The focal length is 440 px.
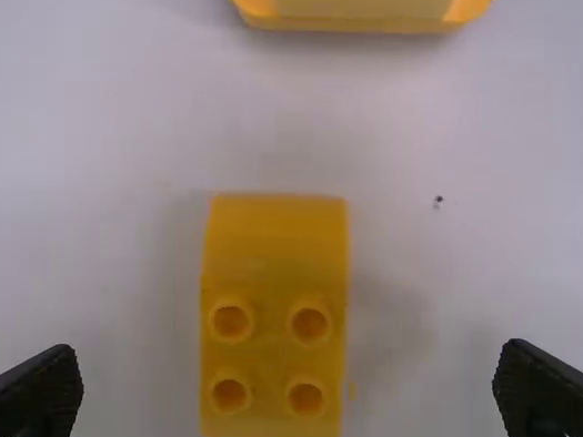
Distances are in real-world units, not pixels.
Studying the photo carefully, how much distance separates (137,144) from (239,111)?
2.7cm

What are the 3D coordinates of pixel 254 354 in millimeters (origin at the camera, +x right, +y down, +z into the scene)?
(-8, 29, 93)

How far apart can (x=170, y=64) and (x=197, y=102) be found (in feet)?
0.04

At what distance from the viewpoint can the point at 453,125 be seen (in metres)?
0.11

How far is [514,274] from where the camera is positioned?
0.366 feet

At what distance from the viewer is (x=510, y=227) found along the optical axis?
0.360ft

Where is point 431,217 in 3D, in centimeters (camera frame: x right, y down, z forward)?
(3.5, 0.0, 11.0)

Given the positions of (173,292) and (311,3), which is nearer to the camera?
(311,3)

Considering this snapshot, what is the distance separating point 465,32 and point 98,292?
0.373 ft

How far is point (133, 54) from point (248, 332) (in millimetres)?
72

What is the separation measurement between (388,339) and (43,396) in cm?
8.0

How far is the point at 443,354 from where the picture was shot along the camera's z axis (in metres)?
0.12

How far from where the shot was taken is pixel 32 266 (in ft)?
0.37

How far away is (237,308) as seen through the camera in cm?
9.2

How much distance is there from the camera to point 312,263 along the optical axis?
0.09 meters

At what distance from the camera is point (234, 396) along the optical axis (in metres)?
0.10

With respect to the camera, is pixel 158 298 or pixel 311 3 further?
pixel 158 298

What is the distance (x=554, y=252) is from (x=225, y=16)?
0.332 ft

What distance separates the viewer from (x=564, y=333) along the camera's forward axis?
114 mm

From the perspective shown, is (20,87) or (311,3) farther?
(20,87)

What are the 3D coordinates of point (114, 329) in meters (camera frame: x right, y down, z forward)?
(-0.047, 0.030, 0.116)
